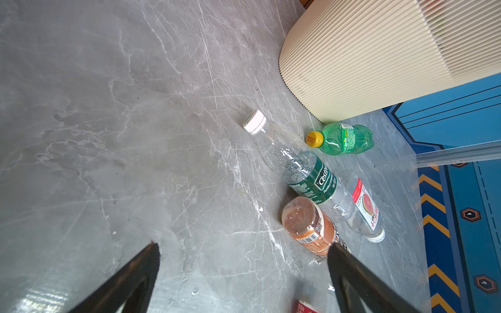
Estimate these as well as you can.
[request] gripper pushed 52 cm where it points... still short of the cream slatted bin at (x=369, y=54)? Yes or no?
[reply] No
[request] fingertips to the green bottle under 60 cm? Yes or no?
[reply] Yes
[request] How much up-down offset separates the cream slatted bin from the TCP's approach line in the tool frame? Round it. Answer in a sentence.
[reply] From the hand camera's perspective, the cream slatted bin is offset from the gripper centerline by 9 cm up.
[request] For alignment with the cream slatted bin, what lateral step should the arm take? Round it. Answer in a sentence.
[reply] The lateral offset of the cream slatted bin from the gripper fingertips is 18 cm right.
